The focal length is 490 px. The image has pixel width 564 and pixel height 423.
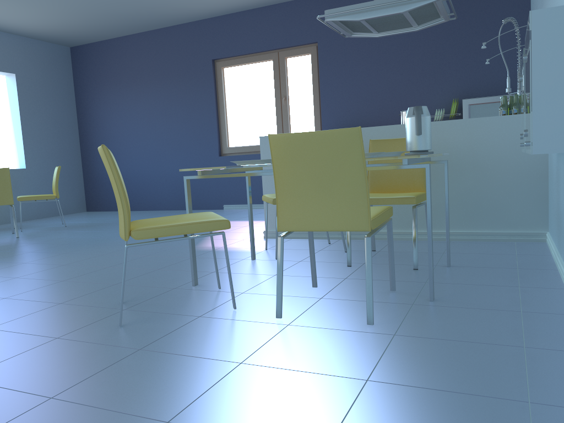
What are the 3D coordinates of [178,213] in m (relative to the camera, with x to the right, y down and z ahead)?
(-1.36, 0.03, 6.43)

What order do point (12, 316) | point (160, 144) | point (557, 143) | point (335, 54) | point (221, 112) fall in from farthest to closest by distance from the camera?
point (160, 144), point (221, 112), point (335, 54), point (12, 316), point (557, 143)

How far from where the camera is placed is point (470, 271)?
2.42m

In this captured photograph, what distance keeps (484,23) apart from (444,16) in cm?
177

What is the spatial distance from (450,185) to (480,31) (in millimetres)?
2631

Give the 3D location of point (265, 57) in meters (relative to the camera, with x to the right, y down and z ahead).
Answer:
(-0.21, -1.93, 6.11)

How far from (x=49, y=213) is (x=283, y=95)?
378 cm

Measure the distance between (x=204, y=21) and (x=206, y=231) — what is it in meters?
5.15

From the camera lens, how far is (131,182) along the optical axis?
23.6 ft

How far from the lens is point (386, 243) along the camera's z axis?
3340 millimetres

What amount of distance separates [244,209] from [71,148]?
2988mm

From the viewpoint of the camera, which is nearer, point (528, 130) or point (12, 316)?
point (528, 130)

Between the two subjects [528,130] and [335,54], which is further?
[335,54]

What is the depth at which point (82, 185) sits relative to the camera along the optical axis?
24.8ft

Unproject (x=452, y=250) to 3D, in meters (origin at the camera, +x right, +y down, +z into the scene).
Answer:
(1.03, 0.24, 2.95)

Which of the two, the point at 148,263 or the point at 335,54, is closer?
the point at 148,263

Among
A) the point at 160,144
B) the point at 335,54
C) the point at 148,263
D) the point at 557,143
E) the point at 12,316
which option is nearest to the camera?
the point at 557,143

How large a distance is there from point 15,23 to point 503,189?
19.7 ft

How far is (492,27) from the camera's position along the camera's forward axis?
4.99 m

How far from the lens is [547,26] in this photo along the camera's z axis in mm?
1521

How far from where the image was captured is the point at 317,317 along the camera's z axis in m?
1.86

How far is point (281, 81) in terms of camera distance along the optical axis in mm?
6061

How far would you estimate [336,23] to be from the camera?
143 inches
